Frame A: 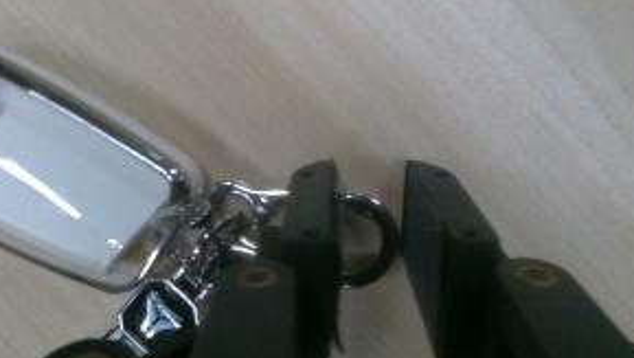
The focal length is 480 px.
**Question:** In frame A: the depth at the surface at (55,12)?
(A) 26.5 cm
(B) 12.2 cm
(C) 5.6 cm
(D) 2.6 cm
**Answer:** (B)

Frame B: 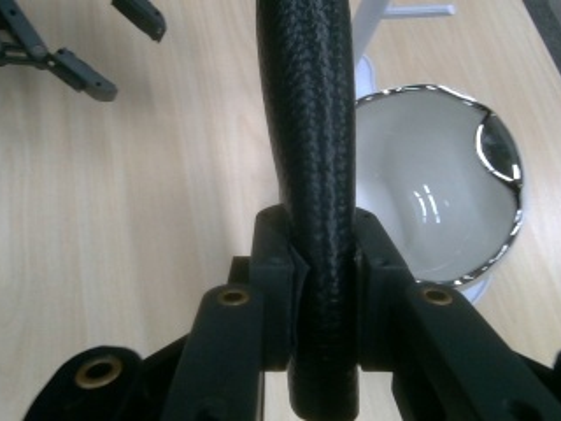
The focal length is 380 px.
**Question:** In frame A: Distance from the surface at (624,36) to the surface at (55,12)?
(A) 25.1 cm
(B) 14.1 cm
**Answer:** (B)

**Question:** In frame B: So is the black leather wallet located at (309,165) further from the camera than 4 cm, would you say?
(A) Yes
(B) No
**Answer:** (A)

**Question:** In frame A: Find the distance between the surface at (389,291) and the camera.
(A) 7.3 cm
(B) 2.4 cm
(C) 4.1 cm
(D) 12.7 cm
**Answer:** (D)

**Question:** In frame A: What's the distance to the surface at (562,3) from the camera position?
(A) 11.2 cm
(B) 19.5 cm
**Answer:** (A)

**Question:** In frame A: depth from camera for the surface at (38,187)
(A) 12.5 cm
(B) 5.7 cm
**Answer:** (A)

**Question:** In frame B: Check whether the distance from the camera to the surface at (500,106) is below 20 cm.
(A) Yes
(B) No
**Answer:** (B)

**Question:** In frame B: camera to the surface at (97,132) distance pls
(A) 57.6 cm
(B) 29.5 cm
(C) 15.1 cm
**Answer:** (B)

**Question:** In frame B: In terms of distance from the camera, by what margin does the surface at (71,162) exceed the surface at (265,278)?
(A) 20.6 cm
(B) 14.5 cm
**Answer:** (A)

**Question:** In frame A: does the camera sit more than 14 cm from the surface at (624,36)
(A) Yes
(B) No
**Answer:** (B)

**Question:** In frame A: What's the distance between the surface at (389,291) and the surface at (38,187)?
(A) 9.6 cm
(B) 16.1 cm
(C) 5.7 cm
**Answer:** (A)

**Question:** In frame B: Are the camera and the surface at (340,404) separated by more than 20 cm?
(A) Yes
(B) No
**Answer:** (B)

